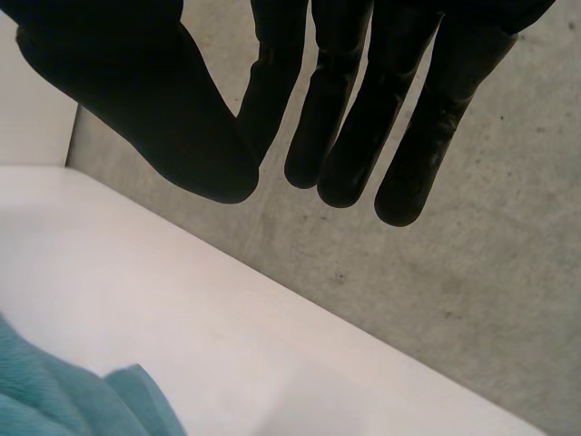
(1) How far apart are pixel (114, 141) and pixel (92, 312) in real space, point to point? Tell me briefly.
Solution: Going straight from pixel (114, 141) to pixel (92, 312) covers 55.3 centimetres.
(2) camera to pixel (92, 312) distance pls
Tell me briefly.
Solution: From the lens, pixel (92, 312) is about 46.5 centimetres away.
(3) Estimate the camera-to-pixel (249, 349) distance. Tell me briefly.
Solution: Along the camera's viewing axis, pixel (249, 349) is 50.7 centimetres out.
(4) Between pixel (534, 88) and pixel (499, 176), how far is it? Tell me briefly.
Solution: The actual distance between pixel (499, 176) and pixel (534, 88) is close to 14.3 centimetres.
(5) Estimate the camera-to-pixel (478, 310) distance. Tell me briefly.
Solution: From the viewpoint of this photo, pixel (478, 310) is 61.6 centimetres away.
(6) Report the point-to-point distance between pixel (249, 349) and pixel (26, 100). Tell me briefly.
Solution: The real-world distance between pixel (249, 349) and pixel (26, 100) is approximately 75.3 centimetres.
